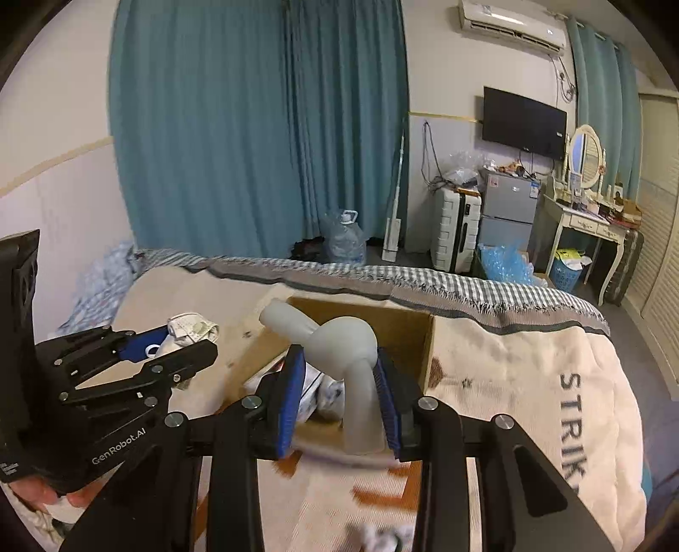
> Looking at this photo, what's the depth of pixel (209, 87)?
939 mm
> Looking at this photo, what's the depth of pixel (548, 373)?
306 mm
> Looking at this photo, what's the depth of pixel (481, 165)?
1489 mm
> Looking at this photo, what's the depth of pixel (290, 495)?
239 mm
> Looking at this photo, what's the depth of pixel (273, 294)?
550 mm
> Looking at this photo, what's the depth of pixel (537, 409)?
269 mm
